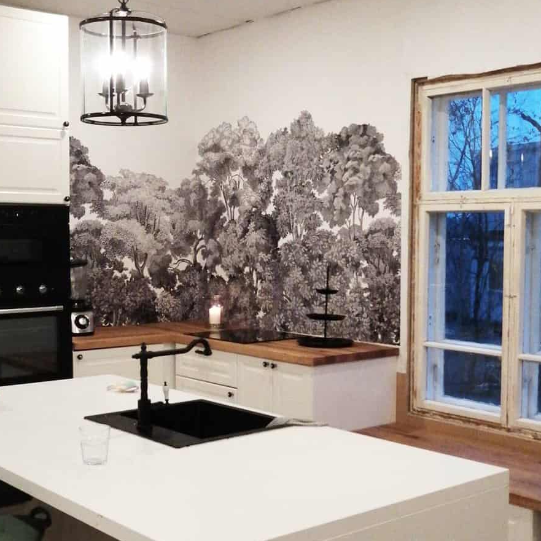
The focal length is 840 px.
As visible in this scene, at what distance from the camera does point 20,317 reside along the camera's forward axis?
14.7ft

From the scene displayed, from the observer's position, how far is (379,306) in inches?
176

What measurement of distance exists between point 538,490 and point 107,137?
341 centimetres

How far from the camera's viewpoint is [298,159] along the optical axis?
4929 millimetres

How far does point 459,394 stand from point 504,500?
2016mm

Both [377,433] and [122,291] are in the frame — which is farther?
[122,291]

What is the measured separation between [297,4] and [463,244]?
5.71 feet

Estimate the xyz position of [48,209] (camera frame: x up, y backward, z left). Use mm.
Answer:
(333, -4549, 1204)

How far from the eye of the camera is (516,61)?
3.77 meters

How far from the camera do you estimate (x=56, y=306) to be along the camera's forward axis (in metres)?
4.60

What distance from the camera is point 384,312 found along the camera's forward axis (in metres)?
4.45

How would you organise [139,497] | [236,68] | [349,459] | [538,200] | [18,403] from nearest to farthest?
[139,497]
[349,459]
[18,403]
[538,200]
[236,68]

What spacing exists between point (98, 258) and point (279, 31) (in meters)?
1.79

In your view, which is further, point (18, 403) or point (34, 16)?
point (34, 16)

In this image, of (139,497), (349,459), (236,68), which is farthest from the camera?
(236,68)

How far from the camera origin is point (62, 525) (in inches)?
113

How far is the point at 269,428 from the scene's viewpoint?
8.72 ft

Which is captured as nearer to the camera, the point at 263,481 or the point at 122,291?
the point at 263,481

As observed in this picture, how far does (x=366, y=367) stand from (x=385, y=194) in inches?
35.7

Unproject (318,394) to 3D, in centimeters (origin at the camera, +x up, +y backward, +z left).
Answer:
(-61, -411, -23)

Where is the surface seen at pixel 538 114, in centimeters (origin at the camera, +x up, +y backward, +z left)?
(70, -378, -121)

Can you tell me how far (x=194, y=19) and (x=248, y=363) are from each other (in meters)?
2.19

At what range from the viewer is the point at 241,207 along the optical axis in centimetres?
536
